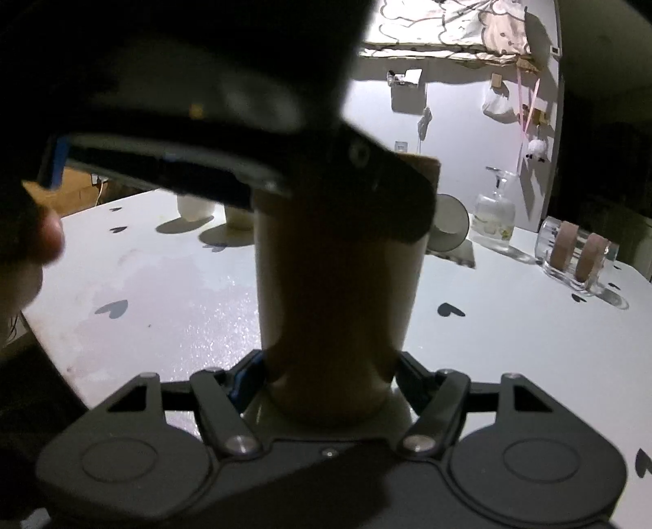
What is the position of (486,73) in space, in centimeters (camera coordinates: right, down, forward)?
(63.7, -86.9, 90.8)

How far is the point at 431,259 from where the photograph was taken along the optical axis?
1.162 feet

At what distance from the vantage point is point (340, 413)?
0.117m

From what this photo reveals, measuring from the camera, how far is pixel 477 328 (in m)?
0.225

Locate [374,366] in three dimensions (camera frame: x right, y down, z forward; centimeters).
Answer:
(1.6, 3.2, 11.0)

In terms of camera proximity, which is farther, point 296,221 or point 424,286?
point 424,286

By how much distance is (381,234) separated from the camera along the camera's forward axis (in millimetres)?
94

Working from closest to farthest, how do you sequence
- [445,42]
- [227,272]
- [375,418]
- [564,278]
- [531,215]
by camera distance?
[375,418]
[227,272]
[564,278]
[445,42]
[531,215]

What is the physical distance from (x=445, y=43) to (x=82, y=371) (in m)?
1.424

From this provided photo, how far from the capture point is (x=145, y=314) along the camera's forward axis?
196 millimetres

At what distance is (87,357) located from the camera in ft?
0.470

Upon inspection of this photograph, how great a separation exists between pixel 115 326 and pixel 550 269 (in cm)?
50.0

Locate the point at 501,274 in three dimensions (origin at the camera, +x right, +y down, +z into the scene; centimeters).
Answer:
(21.1, -1.1, 33.8)

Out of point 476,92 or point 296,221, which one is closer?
point 296,221

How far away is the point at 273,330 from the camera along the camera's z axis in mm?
107

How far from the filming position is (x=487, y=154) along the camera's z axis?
106.3 cm

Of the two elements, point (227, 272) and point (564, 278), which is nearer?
point (227, 272)

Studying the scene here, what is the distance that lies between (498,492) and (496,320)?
0.228 metres

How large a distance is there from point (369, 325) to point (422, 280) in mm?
213

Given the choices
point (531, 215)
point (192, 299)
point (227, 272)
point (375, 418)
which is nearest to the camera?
point (375, 418)

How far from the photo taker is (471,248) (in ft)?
1.383

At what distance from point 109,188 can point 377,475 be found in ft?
4.134

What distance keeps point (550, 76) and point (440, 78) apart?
506mm
